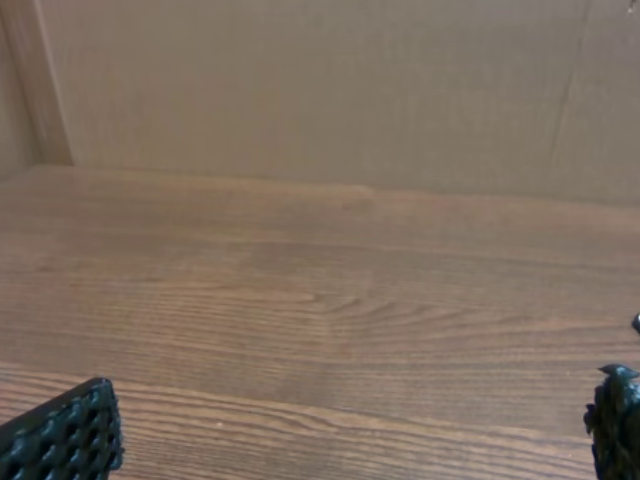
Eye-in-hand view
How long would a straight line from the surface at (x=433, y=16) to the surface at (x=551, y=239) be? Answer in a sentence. The distance separating the surface at (x=433, y=16) and the surface at (x=551, y=239) is roughly 28.2 centimeters.
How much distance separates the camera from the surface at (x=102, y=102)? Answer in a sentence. The photo places the surface at (x=102, y=102) at a depth of 63.9 centimeters.
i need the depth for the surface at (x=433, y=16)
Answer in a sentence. In camera coordinates, the surface at (x=433, y=16) has a depth of 51.5 centimeters.
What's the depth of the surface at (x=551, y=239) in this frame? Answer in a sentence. The depth of the surface at (x=551, y=239) is 48.9 centimeters.
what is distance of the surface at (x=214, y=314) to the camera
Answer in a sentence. The camera sees the surface at (x=214, y=314) at a depth of 39.1 centimeters.
